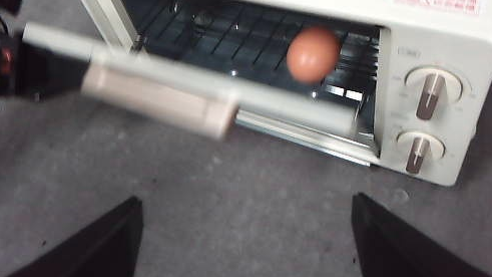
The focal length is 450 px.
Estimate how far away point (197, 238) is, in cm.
42.8
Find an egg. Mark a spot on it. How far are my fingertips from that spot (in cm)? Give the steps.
Where the fingertips would meet: at (250, 209), depth ≈ 12.3 cm
Egg: at (313, 51), depth ≈ 38.1 cm
Forward = object depth − fingertip depth = 38.1 − 12.3 = 25.8 cm
Right of the fingertips ≈ 5.5 cm
Down from the fingertips ≈ -7.1 cm
Straight-line distance = √(forward² + right² + down²) = √(25.8² + 5.5² + (-7.1)²) = 27.3 cm
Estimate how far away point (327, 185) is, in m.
0.44
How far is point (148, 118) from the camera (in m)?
0.53
